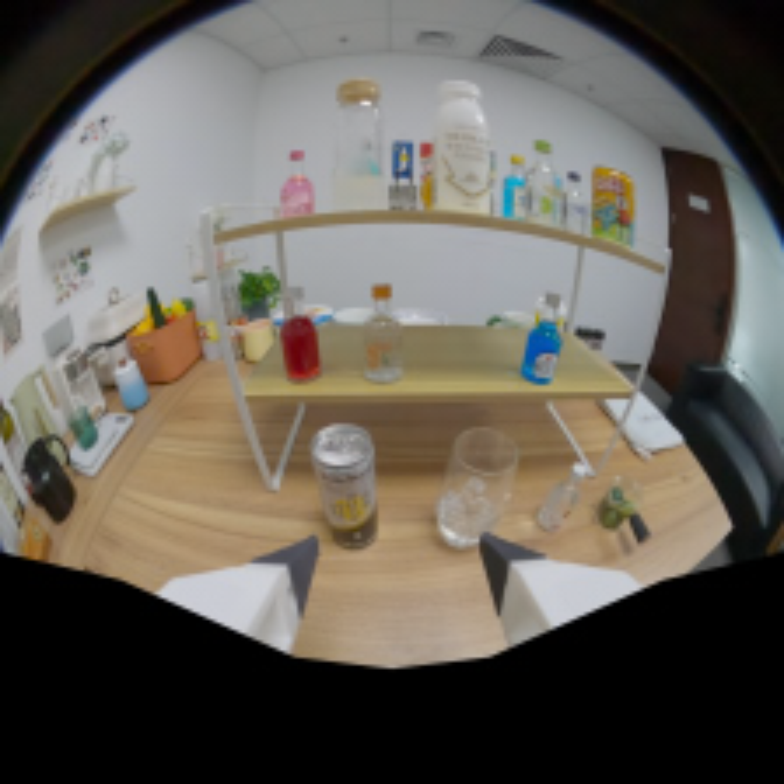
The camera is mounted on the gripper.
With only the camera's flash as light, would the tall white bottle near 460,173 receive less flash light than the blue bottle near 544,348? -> No.
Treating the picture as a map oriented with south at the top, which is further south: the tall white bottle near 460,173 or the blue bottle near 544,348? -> The tall white bottle.
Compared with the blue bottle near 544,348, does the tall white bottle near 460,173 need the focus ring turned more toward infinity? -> No.
